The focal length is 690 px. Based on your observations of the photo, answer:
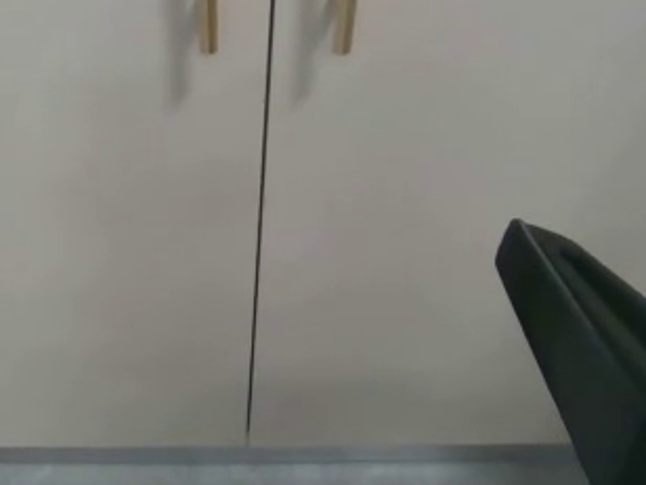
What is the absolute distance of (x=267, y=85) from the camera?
1.473 feet

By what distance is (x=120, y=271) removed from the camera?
0.526m

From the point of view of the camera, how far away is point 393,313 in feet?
1.978

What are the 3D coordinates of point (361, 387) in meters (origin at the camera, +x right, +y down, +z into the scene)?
(0.035, 0.141, 0.664)

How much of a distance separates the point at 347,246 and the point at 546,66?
0.613 ft

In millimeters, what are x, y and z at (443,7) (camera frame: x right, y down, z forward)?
(70, -143, 435)

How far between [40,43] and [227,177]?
0.157 m

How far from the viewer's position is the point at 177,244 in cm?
51.9

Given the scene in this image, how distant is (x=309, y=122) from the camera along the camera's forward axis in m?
0.471

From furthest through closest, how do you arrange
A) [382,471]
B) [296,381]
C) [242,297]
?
[382,471], [296,381], [242,297]

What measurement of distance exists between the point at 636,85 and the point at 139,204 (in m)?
0.350

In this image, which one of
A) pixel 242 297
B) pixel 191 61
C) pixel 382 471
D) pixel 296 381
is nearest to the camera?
pixel 191 61

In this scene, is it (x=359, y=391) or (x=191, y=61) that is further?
(x=359, y=391)

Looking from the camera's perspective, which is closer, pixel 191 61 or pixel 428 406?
pixel 191 61

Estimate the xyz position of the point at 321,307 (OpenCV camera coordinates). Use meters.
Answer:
(-0.004, 0.056, 0.585)

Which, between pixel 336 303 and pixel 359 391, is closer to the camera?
pixel 336 303

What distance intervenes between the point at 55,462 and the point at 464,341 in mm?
483

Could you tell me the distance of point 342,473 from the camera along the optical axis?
0.799 m

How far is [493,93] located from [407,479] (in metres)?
0.504

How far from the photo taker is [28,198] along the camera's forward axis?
47.0 centimetres

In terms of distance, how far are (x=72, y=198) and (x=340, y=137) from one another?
200mm

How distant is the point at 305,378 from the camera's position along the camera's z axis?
2.121 ft

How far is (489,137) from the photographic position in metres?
0.501
